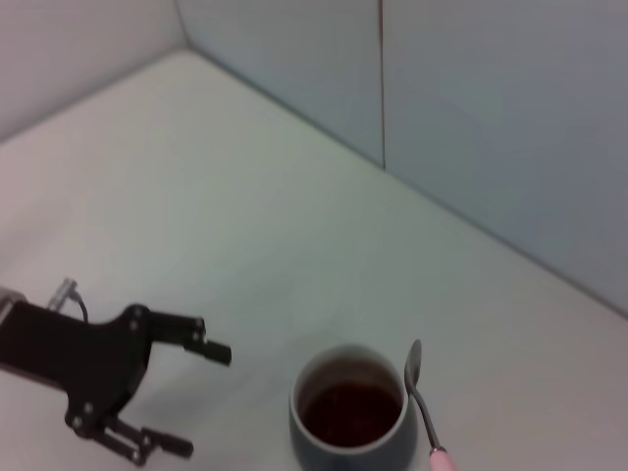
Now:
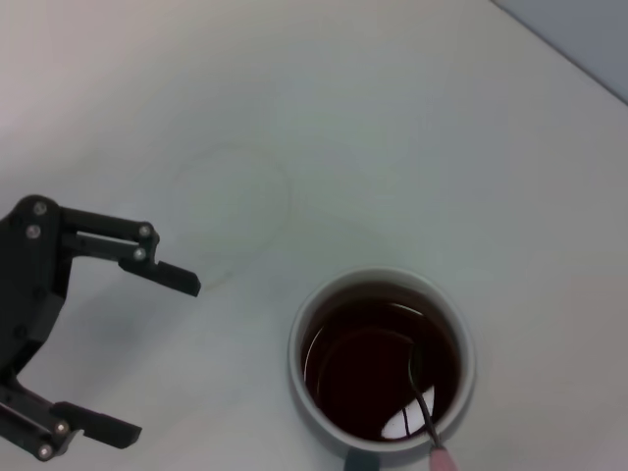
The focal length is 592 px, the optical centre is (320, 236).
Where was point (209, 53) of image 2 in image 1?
[228, 245]
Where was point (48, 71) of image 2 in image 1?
[118, 263]
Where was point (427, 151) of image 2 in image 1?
[377, 298]
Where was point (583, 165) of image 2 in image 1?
[482, 301]
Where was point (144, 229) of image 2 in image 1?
[199, 321]
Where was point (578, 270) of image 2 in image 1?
[485, 369]
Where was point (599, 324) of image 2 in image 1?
[502, 404]
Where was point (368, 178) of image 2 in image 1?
[338, 317]
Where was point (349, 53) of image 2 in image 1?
[322, 240]
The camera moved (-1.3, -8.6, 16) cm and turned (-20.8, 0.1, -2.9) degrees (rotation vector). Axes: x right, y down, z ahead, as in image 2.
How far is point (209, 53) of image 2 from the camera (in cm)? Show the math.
In image 1: (228, 245)
Lens distortion: small
With the camera's turn undone = (228, 245) rotated by (20.8, -0.1, 2.9) degrees = (226, 16)
Parallax in y = 16 - 53 = -37 px
Pixels from centre = 16 - 236 = -220 px
Depth = (focal length · move down - pixels from centre · move ahead) / parallax = (592 · (-8.6) - (-220) · 16) / (-37) = (-5091.2 - (-3520)) / (-37) = -1571.2 / (-37) = 42.5 cm
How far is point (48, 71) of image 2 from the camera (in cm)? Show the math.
In image 1: (118, 263)
Lens distortion: small
With the camera's turn undone = (118, 263) rotated by (20.8, -0.1, 2.9) degrees = (110, 30)
Parallax in x = 110 - 48 = 62 px
Pixels from centre = 110 - 320 = -210 px
Depth = (focal length · move right - pixels from centre · move ahead) / parallax = (592 · (-1.3) - (-210) · 16) / 62 = (-769.6 - (-3360)) / 62 = 2590.4 / 62 = 41.8 cm
